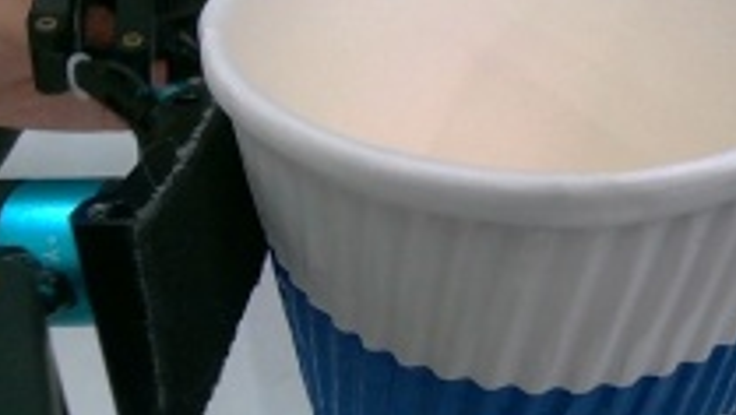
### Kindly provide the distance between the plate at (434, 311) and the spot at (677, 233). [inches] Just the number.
Plate not found.

### What is the distance between the cup at (537, 205) and the spot at (44, 251), measured point to point (inches)? Just the number.
2.1

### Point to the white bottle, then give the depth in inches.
Not in view.

